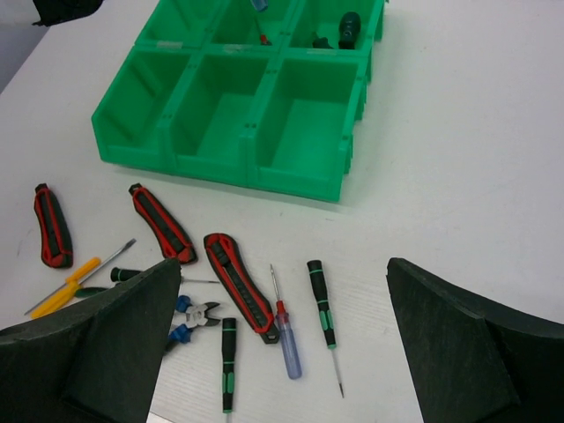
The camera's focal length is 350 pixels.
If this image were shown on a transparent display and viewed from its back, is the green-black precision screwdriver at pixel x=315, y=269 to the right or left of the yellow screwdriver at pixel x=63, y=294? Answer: Left.
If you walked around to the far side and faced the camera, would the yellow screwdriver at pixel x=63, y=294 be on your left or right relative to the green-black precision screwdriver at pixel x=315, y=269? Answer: Right.
